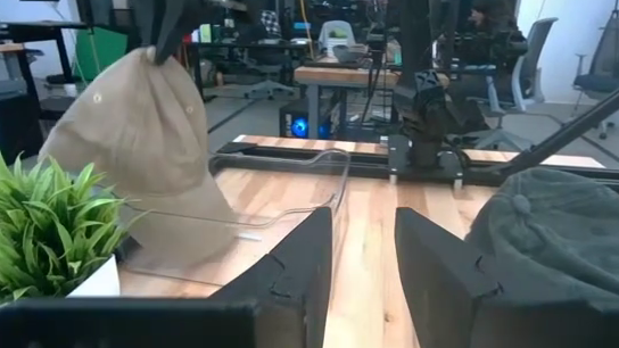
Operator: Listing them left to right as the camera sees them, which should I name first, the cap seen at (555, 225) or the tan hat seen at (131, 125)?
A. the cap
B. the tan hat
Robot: B.
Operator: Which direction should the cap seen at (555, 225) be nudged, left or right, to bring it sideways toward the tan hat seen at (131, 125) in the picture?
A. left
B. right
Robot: A.
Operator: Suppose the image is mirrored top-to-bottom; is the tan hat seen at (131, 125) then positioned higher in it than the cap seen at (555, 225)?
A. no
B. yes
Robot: A.
